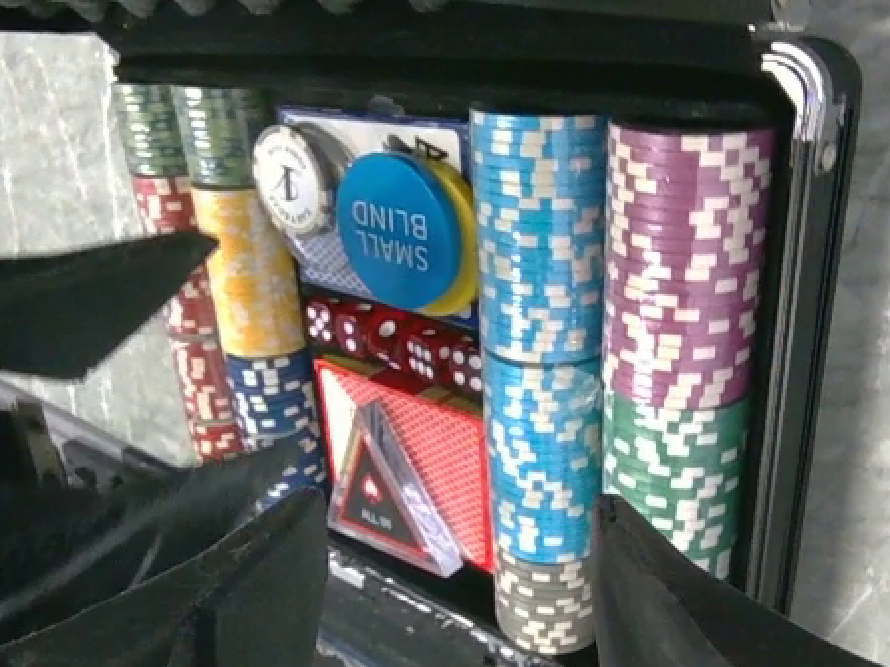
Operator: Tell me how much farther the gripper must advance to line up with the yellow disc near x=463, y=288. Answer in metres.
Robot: About 0.116 metres.
